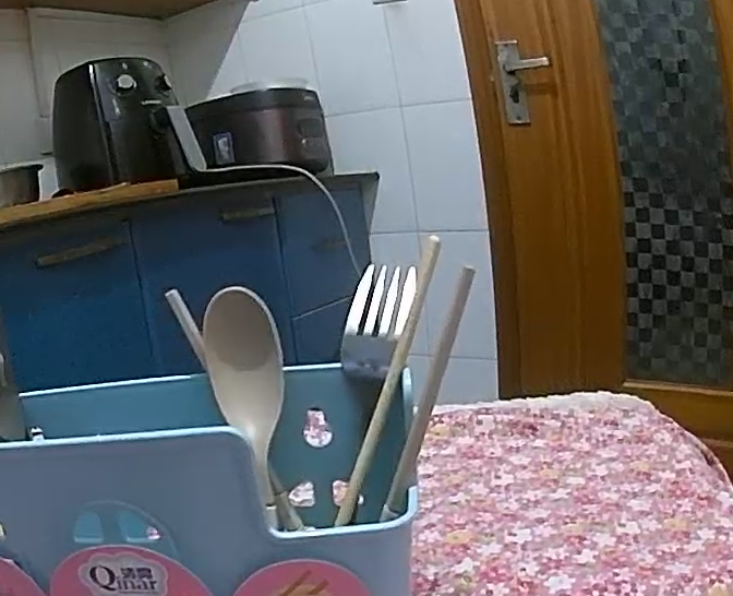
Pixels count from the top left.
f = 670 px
- Depth ordering question: point (513, 37) in front of point (75, 362) relative to the camera?
= nope
- Depth comparison between point (576, 36) and point (158, 234): which is farther?
= point (576, 36)
- Identify whichever of point (412, 71) and point (620, 96) lies farther from the camera.
= point (412, 71)
- Roughly how far is point (513, 37) from point (620, 96) in the actual scene (meters)?
= 0.24
